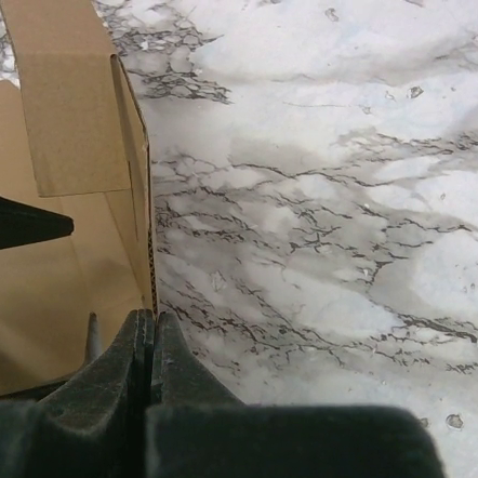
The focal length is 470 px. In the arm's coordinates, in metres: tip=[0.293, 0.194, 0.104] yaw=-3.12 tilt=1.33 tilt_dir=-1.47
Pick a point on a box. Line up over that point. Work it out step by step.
Box: pixel (44, 143)
Where the gripper would land: (228, 378)
Gap right in the image ≈ -0.042 m
Gap up in the image ≈ 0.073 m
Image right, in the arm's axes = (cos(yaw), sin(yaw)) = (cos(-3.12), sin(-3.12)) = (-1.000, -0.022)
Image up, in the arm's axes = (-sin(yaw), cos(yaw)) = (0.022, -1.000)
Move = gap right * image right + gap up * image up = -0.042 * (-1.000, -0.022) + 0.073 * (0.022, -1.000) = (0.044, -0.072) m
Goal = tip + move = (0.293, 0.194) + (0.044, -0.072) = (0.337, 0.122) m
Distance to move = sqrt(0.044^2 + (-0.072)^2) = 0.084 m
Already lined up (within 0.02 m)? 0.084 >= 0.02, so no
